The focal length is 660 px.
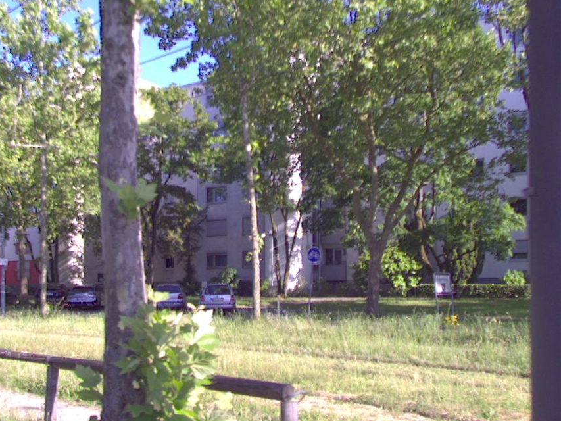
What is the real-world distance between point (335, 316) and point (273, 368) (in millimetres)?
18088

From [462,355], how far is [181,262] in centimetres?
4353

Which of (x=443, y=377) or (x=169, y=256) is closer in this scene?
(x=443, y=377)

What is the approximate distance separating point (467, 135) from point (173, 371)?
17947 mm

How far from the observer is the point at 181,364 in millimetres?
10283

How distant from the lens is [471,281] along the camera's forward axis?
137 ft

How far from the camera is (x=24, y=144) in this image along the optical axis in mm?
37585

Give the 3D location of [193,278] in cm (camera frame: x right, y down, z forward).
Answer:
(-741, 564, 5502)

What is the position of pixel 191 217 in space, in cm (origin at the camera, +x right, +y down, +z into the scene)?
(-697, 57, 5077)

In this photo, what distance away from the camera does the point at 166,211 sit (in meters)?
59.2

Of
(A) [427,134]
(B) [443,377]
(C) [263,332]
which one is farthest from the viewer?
(A) [427,134]

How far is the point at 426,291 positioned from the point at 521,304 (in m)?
10.2

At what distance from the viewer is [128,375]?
9209 millimetres

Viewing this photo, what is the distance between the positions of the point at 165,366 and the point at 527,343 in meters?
5.94

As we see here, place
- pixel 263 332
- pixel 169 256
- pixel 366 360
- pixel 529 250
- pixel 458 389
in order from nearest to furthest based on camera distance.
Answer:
pixel 458 389 → pixel 366 360 → pixel 263 332 → pixel 529 250 → pixel 169 256

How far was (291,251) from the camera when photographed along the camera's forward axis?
47.9m

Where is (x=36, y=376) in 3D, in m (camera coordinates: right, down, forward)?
(-3.29, 2.17, 8.44)

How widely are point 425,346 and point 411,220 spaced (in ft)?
118

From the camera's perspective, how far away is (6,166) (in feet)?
122

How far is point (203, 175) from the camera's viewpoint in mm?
49241

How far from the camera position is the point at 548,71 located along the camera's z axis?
7.00ft

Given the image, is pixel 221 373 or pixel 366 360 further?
pixel 366 360

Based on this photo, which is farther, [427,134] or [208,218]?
[208,218]
